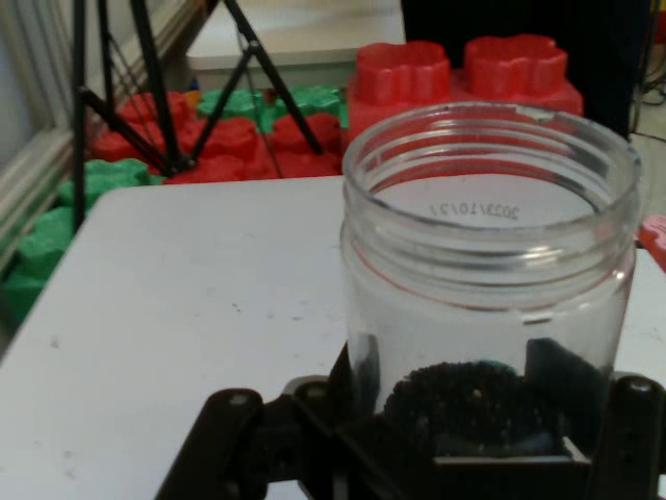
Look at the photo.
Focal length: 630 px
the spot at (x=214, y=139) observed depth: 105.0 centimeters
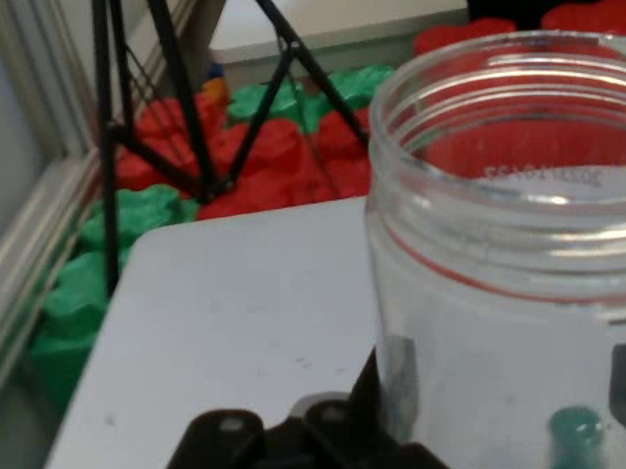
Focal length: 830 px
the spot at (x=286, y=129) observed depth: 121.7 centimeters
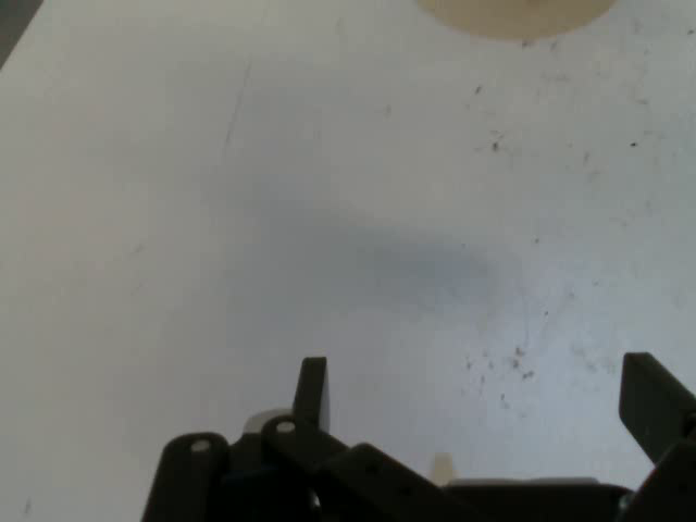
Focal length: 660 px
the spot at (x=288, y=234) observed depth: 35.8 centimeters
